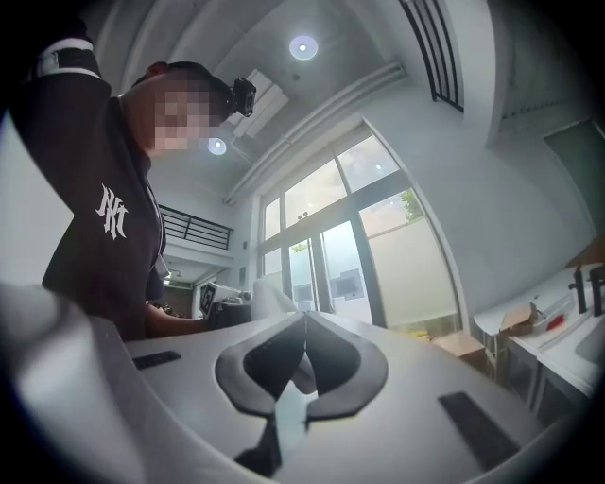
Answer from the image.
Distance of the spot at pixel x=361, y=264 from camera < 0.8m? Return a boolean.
False
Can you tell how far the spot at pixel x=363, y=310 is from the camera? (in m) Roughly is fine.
1.81m
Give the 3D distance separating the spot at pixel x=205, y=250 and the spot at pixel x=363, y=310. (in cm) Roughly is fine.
403cm
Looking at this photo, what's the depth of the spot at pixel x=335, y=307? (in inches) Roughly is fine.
82in
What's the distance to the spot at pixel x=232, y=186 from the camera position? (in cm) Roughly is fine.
458cm
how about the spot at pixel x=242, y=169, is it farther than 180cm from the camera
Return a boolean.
True
